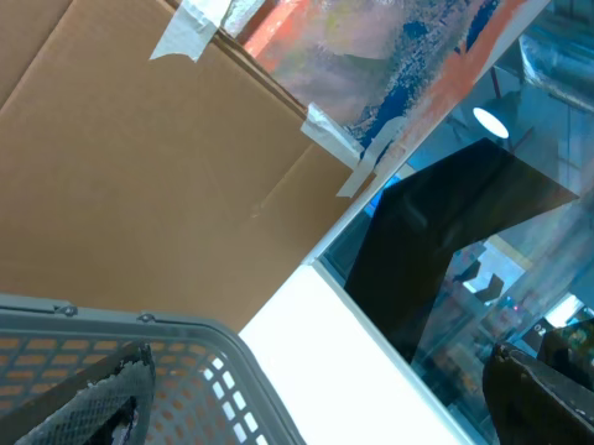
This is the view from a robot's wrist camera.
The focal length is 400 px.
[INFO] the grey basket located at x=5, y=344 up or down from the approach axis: down
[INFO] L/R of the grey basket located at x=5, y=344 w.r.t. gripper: left
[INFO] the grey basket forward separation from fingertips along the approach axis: 0.226 meters
